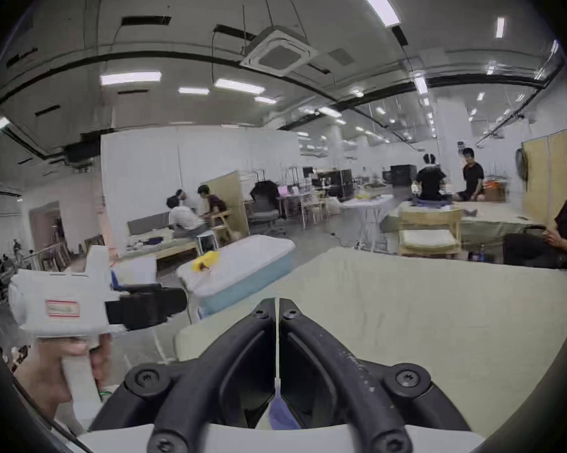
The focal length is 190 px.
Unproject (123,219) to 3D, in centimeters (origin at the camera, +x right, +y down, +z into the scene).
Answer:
(-368.2, -13.0, 324.2)

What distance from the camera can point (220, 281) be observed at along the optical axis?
752mm

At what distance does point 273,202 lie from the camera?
12.352ft

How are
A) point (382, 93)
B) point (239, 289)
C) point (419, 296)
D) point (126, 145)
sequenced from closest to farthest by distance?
1. point (419, 296)
2. point (239, 289)
3. point (126, 145)
4. point (382, 93)

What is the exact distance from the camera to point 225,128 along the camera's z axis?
477.0 cm

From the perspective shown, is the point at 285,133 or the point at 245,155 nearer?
the point at 245,155

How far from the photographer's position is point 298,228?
3.979 meters

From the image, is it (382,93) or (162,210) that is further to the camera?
(382,93)

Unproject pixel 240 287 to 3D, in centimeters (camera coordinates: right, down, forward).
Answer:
(-19.5, 28.3, 81.3)

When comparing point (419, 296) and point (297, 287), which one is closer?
point (419, 296)

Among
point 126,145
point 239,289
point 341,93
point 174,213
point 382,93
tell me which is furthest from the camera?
point 341,93

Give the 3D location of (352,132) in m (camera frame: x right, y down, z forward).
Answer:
(2.882, -3.921, 6.789)

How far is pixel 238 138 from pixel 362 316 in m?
5.577

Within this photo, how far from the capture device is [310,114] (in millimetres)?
6520

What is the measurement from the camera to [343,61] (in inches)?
178.64

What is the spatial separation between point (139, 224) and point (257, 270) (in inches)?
165.73

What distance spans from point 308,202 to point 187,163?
321.5cm

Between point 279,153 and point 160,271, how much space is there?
16.559 ft

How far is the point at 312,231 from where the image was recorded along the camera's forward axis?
3.642m

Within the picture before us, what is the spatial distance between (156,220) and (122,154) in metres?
1.884

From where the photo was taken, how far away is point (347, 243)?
8.705 ft

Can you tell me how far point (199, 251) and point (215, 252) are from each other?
200.0 cm

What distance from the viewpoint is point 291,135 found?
21.136 ft
